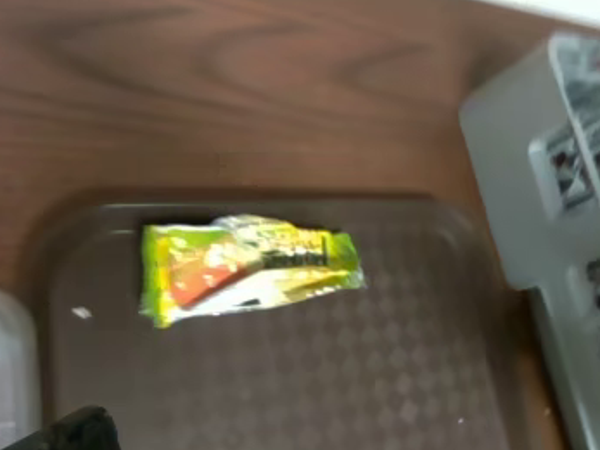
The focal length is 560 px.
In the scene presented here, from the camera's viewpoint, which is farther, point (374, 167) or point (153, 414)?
point (374, 167)

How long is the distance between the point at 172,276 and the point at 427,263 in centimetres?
18.3

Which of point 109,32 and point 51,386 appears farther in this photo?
point 109,32

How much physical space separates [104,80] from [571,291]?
13.12 inches

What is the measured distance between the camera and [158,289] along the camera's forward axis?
0.305m

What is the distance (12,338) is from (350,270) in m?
0.178

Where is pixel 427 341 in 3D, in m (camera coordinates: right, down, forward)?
(0.089, 0.080, 0.377)

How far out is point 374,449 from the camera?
33.7 cm

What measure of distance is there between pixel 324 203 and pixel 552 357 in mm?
203

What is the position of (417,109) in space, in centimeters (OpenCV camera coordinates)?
(9.6, -9.3, 44.8)

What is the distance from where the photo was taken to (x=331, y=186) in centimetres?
39.2

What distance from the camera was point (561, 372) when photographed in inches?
15.08

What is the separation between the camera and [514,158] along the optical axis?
41.1 centimetres

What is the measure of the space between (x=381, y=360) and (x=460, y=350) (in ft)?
0.216

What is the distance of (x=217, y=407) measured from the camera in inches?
12.33

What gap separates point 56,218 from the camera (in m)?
0.320

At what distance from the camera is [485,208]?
44.1 centimetres

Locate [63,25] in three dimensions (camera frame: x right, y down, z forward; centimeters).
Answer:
(-13.8, -11.8, 35.8)

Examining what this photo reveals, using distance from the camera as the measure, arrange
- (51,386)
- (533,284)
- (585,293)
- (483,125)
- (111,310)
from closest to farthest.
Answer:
(51,386) < (111,310) < (585,293) < (533,284) < (483,125)

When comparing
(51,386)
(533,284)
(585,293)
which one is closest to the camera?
(51,386)

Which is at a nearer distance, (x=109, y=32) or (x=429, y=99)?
(x=109, y=32)

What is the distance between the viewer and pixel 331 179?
0.394 meters

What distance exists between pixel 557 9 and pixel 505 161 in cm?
25.4
